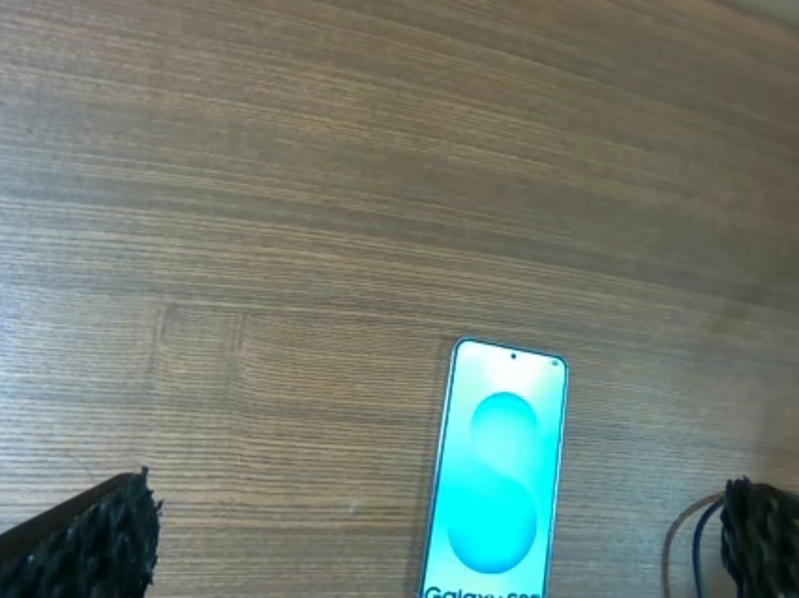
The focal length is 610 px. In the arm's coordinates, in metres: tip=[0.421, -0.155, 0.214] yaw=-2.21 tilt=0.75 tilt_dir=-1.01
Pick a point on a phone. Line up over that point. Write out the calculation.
Phone: at (484, 572)
Spot straight below the gripper: (305, 459)
Error right in the picture ≈ 0.094 m
Error up in the picture ≈ -0.057 m
Picture right, in the arm's axes = (cos(yaw), sin(yaw)) = (cos(-2.21), sin(-2.21)) = (-0.597, -0.803)
Picture up, in the arm's axes = (-sin(yaw), cos(yaw)) = (0.803, -0.597)
Move = error right * picture right + error up * picture up = 0.094 * (-0.597, -0.803) + (-0.057) * (0.803, -0.597) = (-0.102, -0.041) m
Goal = tip + move = (0.421, -0.155) + (-0.102, -0.041) = (0.319, -0.196) m
Length of the move = sqrt((-0.102)^2 + (-0.041)^2) = 0.110 m
Lined up before the move (within 0.02 m)? 0.110 >= 0.02, so no
